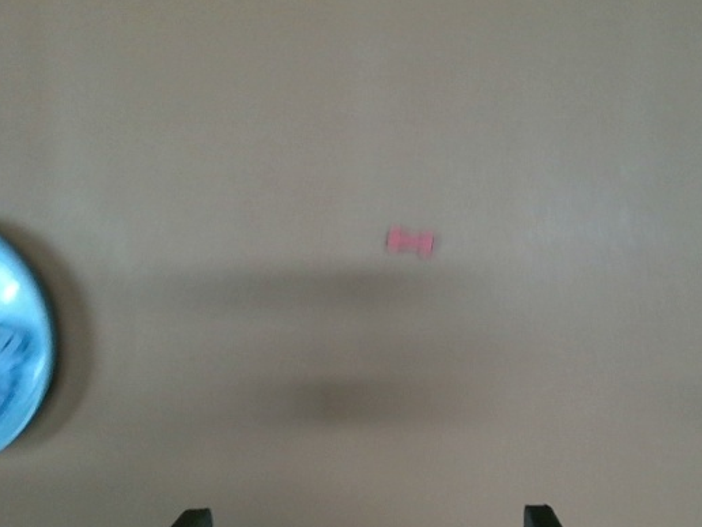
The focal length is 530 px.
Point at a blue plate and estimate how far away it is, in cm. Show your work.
Pixel: (10, 326)
Opposite edges: (10, 247), (10, 443)
Size in the image = 443 - 247 = 196 px
Physical size ≈ 15.0 cm
Depth = focal length * physical size / size in the image = 530 * 15.0 / 196 = 40.6 cm
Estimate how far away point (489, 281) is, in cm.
37.0
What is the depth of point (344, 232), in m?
0.376
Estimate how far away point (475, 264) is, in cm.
37.0
